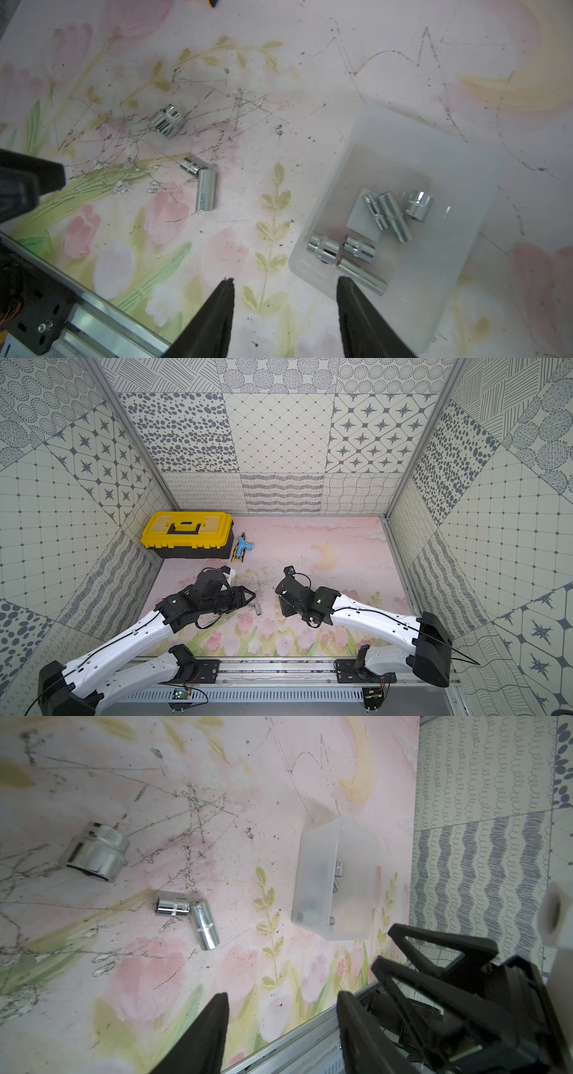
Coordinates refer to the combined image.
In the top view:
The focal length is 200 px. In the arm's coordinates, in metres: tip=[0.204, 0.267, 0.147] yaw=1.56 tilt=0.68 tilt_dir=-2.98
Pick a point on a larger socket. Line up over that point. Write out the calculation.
Larger socket: at (168, 120)
Where the gripper would land: (300, 248)
Offset right in the picture ≈ -0.159 m
Offset up in the picture ≈ 0.139 m
Picture right, in the arm's axes = (cos(yaw), sin(yaw)) = (cos(1.56), sin(1.56)) = (0.011, 1.000)
Picture up, in the arm's axes = (-sin(yaw), cos(yaw)) = (-1.000, 0.011)
Move = offset right × picture right + offset up × picture up = -0.159 × (0.011, 1.000) + 0.139 × (-1.000, 0.011) = (-0.141, -0.157) m
Goal = tip + move = (0.204, 0.267) + (-0.141, -0.157) = (0.063, 0.110) m
Distance to move = √((-0.141)² + (-0.157)²) = 0.211 m
Already lined up (within 0.02 m)? 0.211 ≥ 0.02, so no
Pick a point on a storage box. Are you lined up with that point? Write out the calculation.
Storage box: at (433, 148)
Where the gripper would land: (300, 248)
Offset right in the picture ≈ 0.149 m
Offset up in the picture ≈ 0.104 m
Picture right, in the arm's axes = (cos(yaw), sin(yaw)) = (cos(1.56), sin(1.56)) = (0.011, 1.000)
Picture up, in the arm's axes = (-sin(yaw), cos(yaw)) = (-1.000, 0.011)
Move = offset right × picture right + offset up × picture up = 0.149 × (0.011, 1.000) + 0.104 × (-1.000, 0.011) = (-0.102, 0.150) m
Goal = tip + move = (0.204, 0.267) + (-0.102, 0.150) = (0.102, 0.417) m
Distance to move = √((-0.102)² + 0.150²) = 0.181 m
Lined up (within 0.02 m)? 0.181 ≥ 0.02, so no
